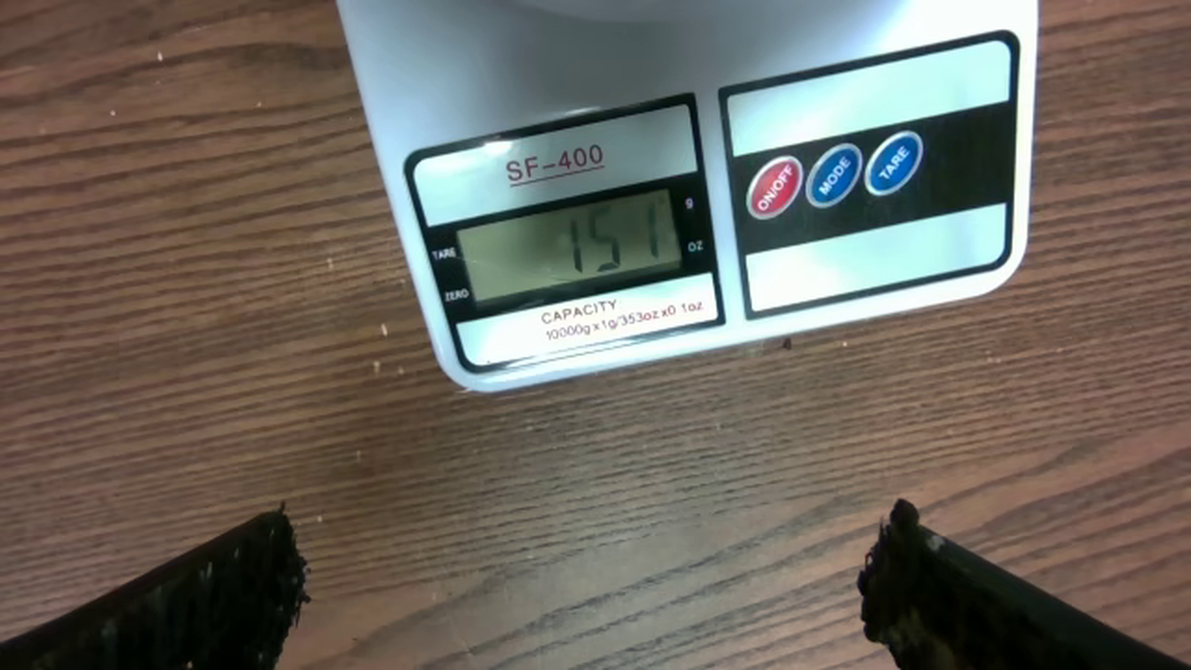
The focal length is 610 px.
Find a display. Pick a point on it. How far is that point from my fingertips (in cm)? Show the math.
Where the fingertips would meet: pixel (591, 549), depth ≈ 9.5 cm
Display: pixel (602, 241), depth ≈ 14.7 cm
Forward = object depth - fingertip depth = 14.7 - 9.5 = 5.2 cm
Right of the fingertips ≈ 0.2 cm
Down from the fingertips ≈ -5.7 cm
Straight-line distance = sqrt(forward^2 + right^2 + down^2) = sqrt(5.2^2 + 0.2^2 + (-5.7)^2) = 7.7 cm
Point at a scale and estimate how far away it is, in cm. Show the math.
Location: (696, 175)
Opposite edges: (389, 195), (1028, 195)
Span in pixels = 1028 - 389 = 639 px
Real span ≈ 15.4 cm
Depth = focal length * real span / span in pixels = 610 * 15.4 / 639 = 14.7 cm
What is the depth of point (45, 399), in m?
0.17
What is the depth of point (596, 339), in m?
0.15
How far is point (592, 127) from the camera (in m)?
0.14
